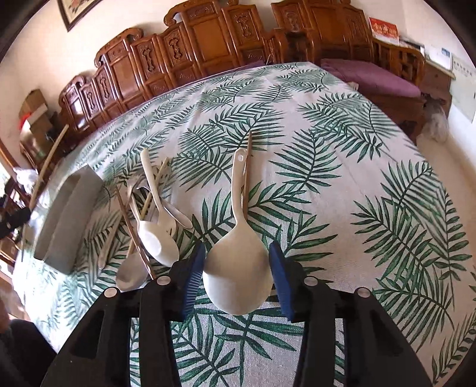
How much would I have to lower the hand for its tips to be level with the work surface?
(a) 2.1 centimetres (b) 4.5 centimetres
a

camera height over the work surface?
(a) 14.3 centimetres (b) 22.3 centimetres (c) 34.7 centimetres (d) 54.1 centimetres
a

